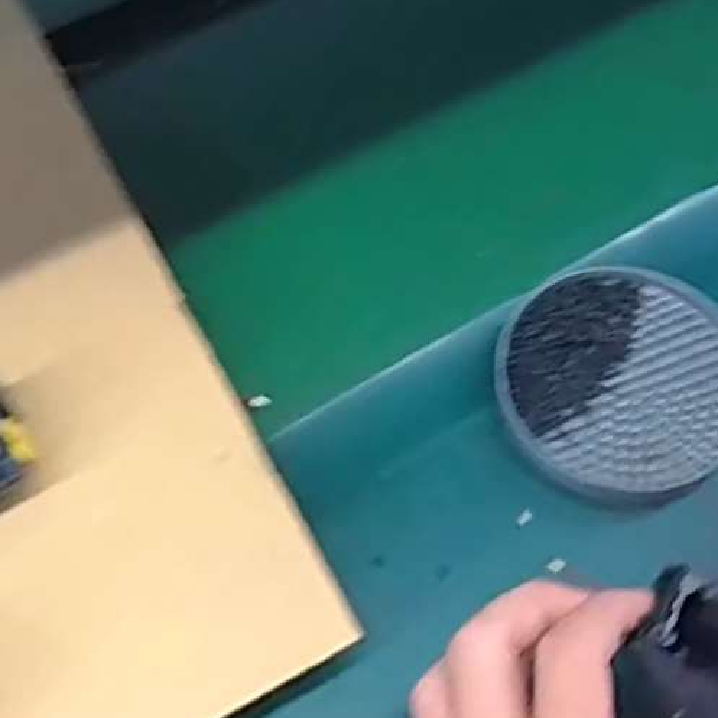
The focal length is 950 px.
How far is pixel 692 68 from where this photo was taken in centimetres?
61.2

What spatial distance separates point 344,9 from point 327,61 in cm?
4.2

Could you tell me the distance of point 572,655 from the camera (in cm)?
28.7

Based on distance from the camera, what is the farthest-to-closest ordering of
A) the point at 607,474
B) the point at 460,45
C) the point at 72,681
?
1. the point at 460,45
2. the point at 607,474
3. the point at 72,681

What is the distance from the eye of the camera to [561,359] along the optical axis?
44.9cm

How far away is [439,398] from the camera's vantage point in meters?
0.456

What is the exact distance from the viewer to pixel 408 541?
42.8 centimetres

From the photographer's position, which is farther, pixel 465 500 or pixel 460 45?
pixel 460 45

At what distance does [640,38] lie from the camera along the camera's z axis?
604 millimetres

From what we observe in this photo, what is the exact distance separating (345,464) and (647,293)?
17.0 cm

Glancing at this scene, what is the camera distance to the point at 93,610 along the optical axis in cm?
36.6

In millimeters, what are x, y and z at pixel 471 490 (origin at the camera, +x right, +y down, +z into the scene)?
(52, 60, 441)

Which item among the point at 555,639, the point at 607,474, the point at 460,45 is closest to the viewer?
the point at 555,639

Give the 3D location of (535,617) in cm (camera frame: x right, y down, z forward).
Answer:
(5.7, 8.3, 31.0)

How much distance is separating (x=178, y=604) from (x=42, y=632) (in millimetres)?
50

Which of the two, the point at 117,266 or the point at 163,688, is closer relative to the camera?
the point at 163,688

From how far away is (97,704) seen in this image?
1.176 feet

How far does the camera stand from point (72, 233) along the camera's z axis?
0.467 metres

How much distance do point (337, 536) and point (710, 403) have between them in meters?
0.182

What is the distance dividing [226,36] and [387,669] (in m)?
0.484

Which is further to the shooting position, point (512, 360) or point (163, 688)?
point (512, 360)

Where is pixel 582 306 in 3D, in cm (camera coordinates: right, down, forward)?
(10.9, -2.6, 45.9)

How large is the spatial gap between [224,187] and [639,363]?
0.392m
